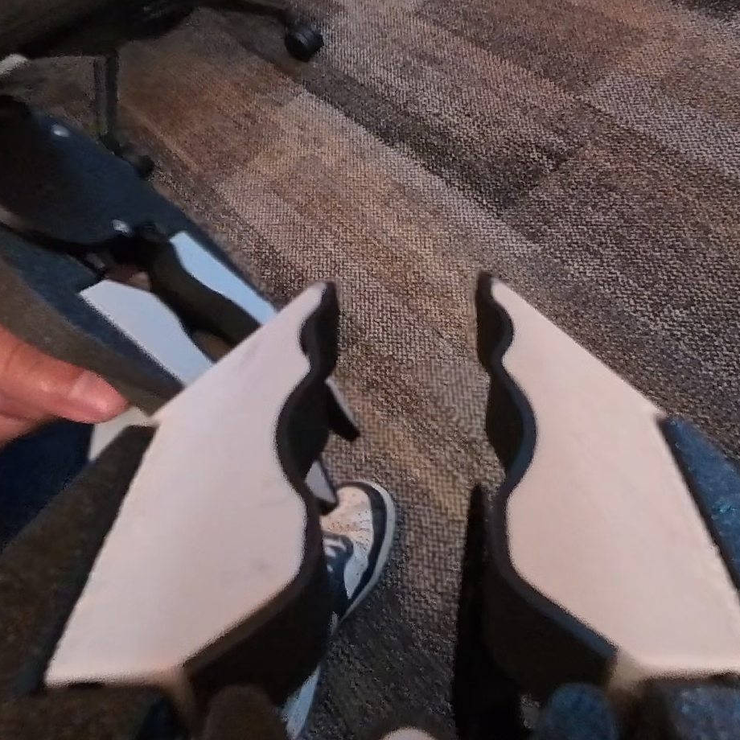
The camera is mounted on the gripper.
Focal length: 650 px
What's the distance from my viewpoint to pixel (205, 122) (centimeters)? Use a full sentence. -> Pixel (205, 122) lies at roughly 120.9 centimeters from the camera.
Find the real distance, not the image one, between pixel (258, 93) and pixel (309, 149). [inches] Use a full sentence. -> The 3D distance between pixel (258, 93) and pixel (309, 149) comes to 8.2 inches.
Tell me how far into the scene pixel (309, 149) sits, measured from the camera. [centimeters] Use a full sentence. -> From where the picture was taken, pixel (309, 149) is about 109.7 centimeters away.
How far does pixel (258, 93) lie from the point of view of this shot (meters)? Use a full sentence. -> Along the camera's viewing axis, pixel (258, 93) is 1.209 meters out.
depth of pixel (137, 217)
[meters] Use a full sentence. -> The estimated depth of pixel (137, 217) from the camera is 0.223 meters.
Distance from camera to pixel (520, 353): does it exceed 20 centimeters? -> nope
